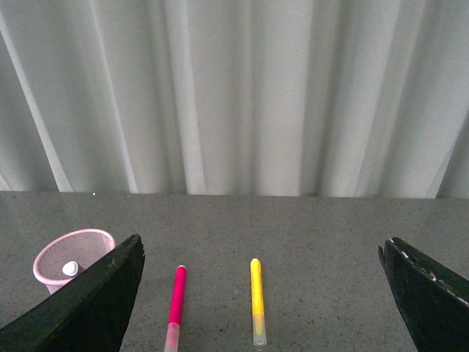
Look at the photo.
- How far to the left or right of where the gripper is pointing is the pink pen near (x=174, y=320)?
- My estimate is 86 millimeters to the left.
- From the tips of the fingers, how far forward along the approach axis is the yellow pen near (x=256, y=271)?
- Still 236 millimeters.
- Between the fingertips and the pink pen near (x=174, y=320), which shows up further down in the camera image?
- The pink pen near (x=174, y=320) is further down in the camera image.
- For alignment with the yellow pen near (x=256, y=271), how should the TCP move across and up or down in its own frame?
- It's 25 millimeters to the right and 272 millimeters down.
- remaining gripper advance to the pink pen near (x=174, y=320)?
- It's 157 millimeters.
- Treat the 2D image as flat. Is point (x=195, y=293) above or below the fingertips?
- In the 2D image, point (x=195, y=293) is below the fingertips.
